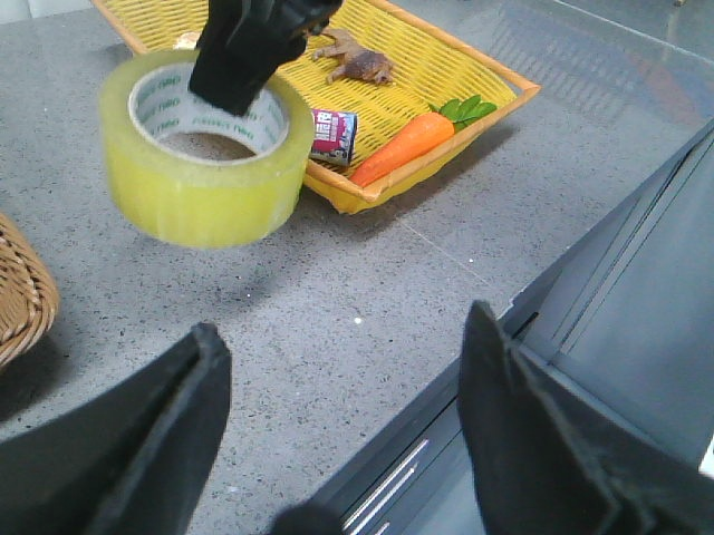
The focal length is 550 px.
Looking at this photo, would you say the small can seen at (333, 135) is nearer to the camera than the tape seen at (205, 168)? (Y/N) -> N.
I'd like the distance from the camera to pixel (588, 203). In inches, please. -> Approx. 20.9 inches.
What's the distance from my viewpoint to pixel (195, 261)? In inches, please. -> Approx. 16.1 inches.
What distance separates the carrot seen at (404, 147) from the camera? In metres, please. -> Approx. 0.484 metres.
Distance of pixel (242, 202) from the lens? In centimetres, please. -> Approx. 27.5 centimetres.
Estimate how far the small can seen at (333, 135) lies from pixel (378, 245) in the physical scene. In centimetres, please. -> Approx. 10.6 centimetres.
